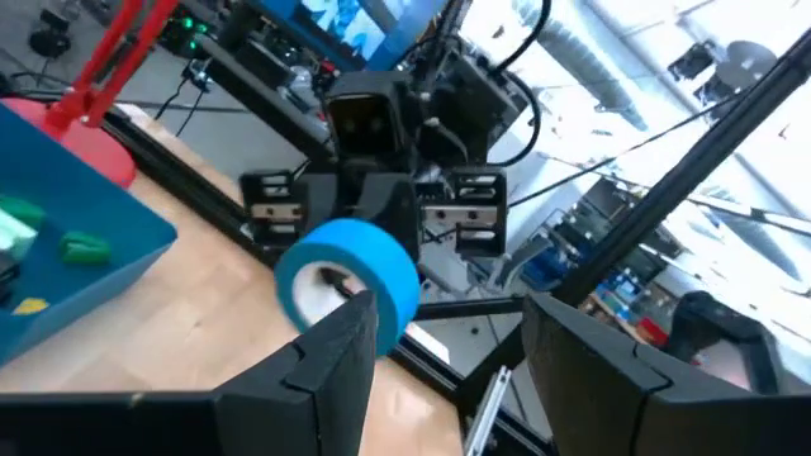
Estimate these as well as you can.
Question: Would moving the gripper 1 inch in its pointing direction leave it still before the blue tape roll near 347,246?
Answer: yes

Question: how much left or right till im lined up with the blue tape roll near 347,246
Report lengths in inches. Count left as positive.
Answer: +1.4

